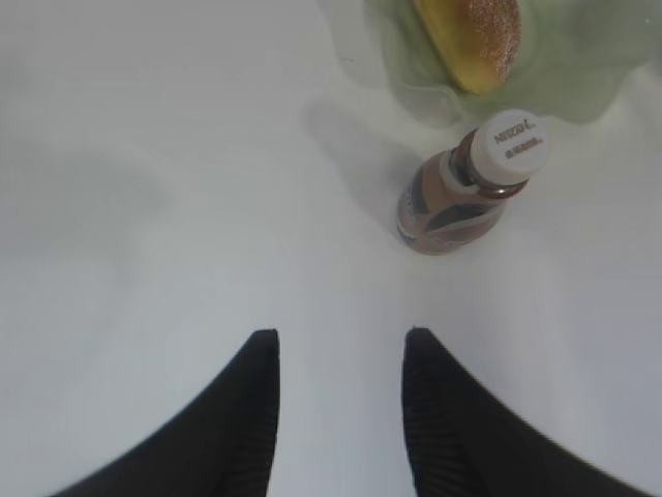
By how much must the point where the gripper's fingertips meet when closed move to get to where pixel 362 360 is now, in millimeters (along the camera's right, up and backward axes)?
(20, -60, -244)

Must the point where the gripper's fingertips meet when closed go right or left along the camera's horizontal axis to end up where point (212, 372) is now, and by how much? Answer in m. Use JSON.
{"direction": "left", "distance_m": 0.086}

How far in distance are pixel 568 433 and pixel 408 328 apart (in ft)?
0.436

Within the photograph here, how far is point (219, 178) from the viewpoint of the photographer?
0.385 meters

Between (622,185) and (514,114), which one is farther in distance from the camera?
(622,185)

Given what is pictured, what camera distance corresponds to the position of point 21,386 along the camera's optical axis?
1.147 ft

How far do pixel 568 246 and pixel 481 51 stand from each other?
160mm

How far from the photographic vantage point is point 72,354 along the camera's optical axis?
0.355m

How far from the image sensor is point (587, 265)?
38.7 cm

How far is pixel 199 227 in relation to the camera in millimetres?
377

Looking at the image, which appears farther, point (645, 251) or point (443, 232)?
point (645, 251)

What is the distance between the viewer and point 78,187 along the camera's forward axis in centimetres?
37.8

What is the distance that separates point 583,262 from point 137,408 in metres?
0.340

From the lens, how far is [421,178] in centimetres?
30.5

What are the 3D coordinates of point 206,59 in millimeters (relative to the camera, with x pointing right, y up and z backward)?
(-99, 136, -403)

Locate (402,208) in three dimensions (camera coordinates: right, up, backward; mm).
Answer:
(48, 16, -343)

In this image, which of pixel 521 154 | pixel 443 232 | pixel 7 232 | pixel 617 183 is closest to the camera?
pixel 521 154

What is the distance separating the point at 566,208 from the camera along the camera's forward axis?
395mm

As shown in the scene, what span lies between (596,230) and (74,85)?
0.414 m

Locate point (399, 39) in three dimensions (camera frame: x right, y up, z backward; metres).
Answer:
(0.054, 0.152, -0.405)

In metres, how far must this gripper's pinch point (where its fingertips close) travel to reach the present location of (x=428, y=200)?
0.189

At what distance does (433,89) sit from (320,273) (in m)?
0.151

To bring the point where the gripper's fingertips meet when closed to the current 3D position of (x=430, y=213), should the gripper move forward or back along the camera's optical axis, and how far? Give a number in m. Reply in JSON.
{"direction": "forward", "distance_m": 0.178}

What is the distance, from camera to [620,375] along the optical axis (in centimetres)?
37.3

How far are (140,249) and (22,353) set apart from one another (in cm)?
10.4

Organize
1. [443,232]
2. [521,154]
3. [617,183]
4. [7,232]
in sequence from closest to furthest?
1. [521,154]
2. [443,232]
3. [7,232]
4. [617,183]

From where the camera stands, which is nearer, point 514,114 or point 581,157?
point 514,114
